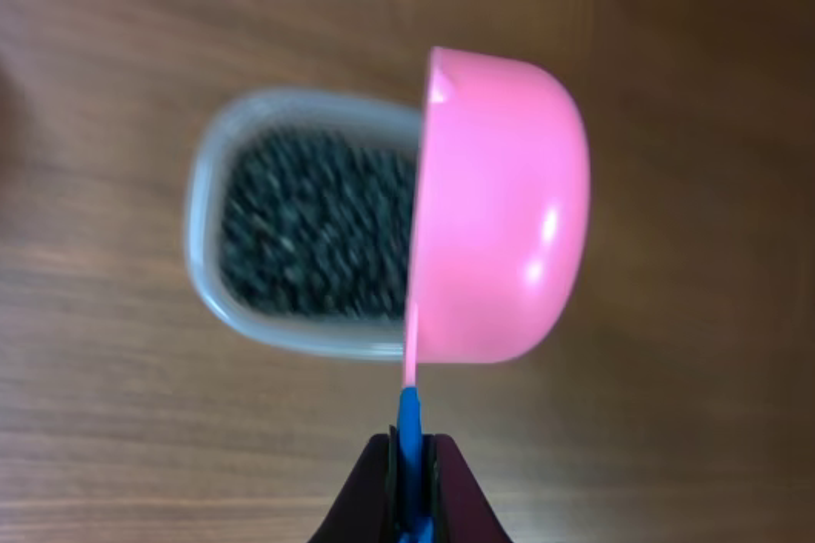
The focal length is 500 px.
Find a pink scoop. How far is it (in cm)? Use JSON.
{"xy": [502, 194], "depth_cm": 8.8}
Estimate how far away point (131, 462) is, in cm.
26.9
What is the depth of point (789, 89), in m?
0.45
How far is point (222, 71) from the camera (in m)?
0.29
